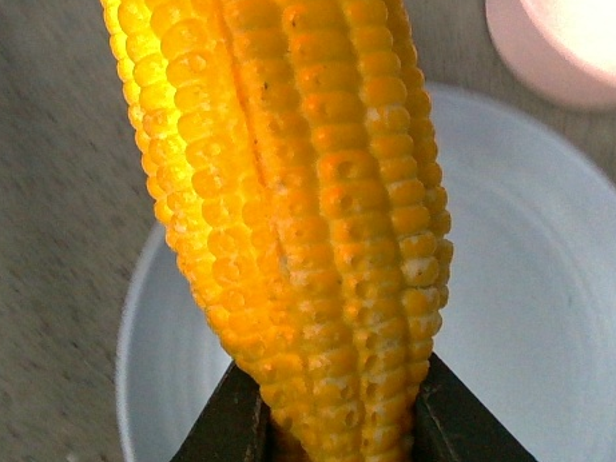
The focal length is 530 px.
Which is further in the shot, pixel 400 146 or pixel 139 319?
pixel 139 319

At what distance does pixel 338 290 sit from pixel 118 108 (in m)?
0.19

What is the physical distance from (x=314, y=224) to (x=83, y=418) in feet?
0.56

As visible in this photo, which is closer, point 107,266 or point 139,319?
point 139,319

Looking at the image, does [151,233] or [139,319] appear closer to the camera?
[139,319]

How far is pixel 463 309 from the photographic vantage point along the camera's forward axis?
0.760 ft

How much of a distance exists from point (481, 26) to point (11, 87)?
228mm

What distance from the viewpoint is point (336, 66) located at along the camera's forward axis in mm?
72

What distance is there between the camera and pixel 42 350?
204 mm

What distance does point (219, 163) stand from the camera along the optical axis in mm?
72

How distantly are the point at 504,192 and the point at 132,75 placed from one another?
0.20 meters

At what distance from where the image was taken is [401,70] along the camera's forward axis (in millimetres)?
79

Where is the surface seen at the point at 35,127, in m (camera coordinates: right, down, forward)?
(-0.117, -0.045, 0.222)

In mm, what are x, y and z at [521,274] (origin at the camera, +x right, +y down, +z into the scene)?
(94, 19, 239)

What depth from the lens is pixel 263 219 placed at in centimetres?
7.2

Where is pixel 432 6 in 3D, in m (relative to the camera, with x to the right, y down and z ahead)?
(0.064, -0.116, 0.271)

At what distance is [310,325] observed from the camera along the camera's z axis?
7.2 centimetres

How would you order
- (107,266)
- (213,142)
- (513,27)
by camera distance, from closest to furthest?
(213,142)
(107,266)
(513,27)

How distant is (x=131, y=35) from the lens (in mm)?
75

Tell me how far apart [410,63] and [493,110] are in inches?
6.22

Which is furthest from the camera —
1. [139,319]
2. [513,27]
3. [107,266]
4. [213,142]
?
[513,27]

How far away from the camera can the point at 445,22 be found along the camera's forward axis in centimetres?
27.0
